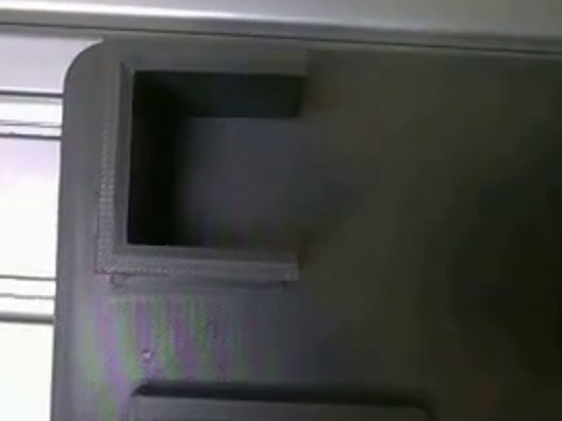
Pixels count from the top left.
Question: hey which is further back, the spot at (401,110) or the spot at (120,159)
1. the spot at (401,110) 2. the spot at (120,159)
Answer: 1

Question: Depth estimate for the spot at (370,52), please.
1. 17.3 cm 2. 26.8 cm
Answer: 1

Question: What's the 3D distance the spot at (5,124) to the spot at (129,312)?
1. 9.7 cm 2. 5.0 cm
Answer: 2

